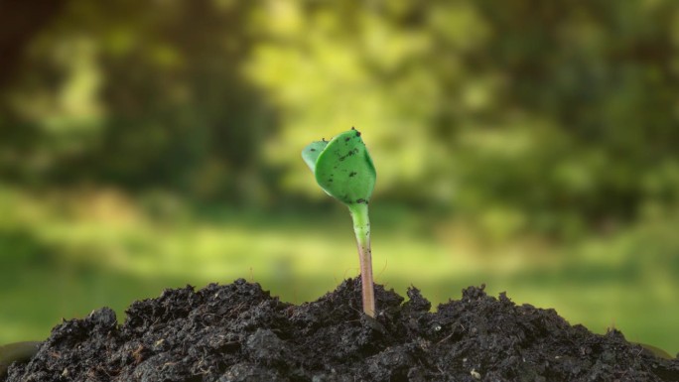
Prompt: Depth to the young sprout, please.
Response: Around 35.4 cm.

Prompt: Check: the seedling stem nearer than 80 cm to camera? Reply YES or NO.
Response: YES

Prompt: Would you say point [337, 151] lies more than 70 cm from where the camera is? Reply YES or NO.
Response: NO

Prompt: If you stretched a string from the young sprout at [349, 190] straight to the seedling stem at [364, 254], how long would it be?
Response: It's about 2.1 cm.

